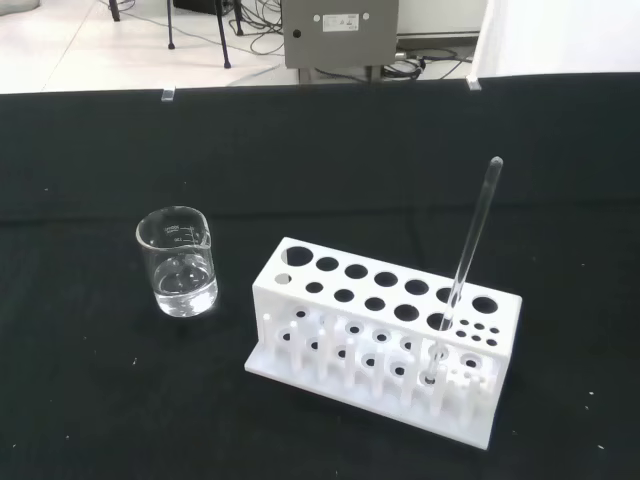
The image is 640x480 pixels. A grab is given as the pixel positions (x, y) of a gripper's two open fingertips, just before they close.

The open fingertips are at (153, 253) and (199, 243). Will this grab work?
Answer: No

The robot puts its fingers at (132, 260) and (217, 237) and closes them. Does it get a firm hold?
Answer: Yes

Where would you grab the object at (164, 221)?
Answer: [[131, 258], [220, 239]]

